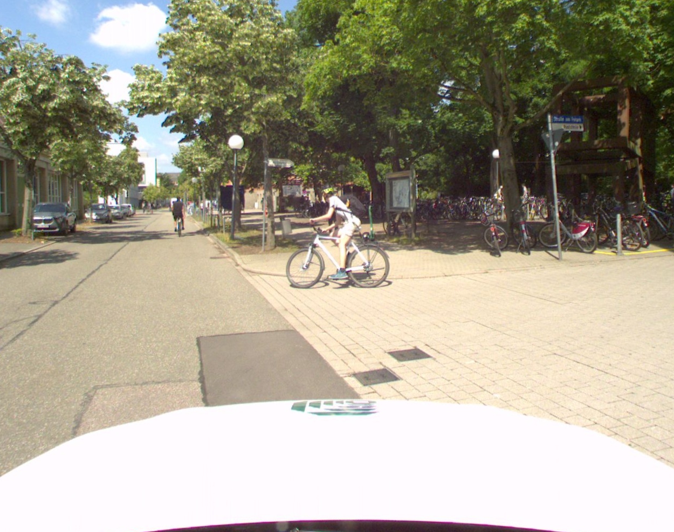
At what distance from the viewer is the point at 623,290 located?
760 cm

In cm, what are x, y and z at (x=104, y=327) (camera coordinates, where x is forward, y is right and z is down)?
(651, -287, 72)

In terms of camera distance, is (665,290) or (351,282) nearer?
(665,290)

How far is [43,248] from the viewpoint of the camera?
1919 centimetres

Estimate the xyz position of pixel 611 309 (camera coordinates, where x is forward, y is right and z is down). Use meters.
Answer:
(6.63, 3.37, 0.50)

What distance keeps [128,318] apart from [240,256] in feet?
22.6

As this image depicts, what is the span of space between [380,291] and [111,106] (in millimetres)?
17408

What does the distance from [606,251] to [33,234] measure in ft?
68.9

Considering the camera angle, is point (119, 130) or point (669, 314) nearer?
point (669, 314)

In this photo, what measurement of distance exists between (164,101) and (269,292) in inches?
561

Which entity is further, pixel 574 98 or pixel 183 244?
pixel 183 244

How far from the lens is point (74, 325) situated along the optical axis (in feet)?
21.3

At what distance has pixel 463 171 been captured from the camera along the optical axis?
4539cm

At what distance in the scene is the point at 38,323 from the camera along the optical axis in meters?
6.76

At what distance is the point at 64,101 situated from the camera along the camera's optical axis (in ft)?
55.9

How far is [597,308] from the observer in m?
6.73

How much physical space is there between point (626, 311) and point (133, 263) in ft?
36.4

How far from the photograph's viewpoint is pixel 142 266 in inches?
503

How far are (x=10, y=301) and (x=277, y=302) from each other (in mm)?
4272

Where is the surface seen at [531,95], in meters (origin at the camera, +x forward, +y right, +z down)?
(36.24, 13.77, -12.01)

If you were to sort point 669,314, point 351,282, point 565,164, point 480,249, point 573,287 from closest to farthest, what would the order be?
point 669,314, point 573,287, point 351,282, point 480,249, point 565,164

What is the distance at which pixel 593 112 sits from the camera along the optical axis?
19181 mm

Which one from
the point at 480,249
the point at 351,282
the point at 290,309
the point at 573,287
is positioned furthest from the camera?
the point at 480,249
